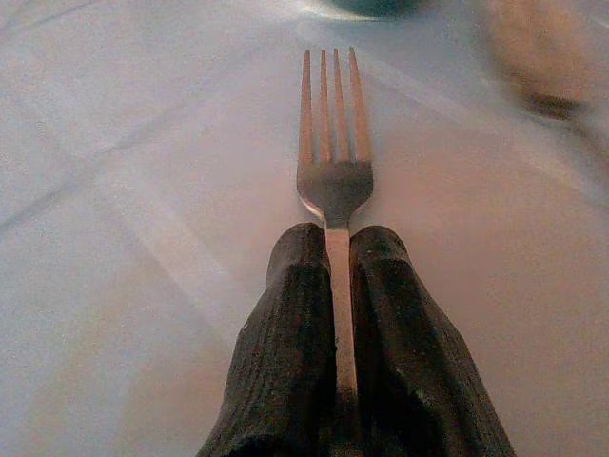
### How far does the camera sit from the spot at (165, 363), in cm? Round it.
9 cm.

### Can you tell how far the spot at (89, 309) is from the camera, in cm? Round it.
10 cm.

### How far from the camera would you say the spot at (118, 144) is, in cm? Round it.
14 cm.

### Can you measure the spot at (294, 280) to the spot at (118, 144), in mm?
97 mm.

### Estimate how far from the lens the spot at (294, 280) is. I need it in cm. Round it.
7 cm.

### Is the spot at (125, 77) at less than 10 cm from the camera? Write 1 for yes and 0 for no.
0

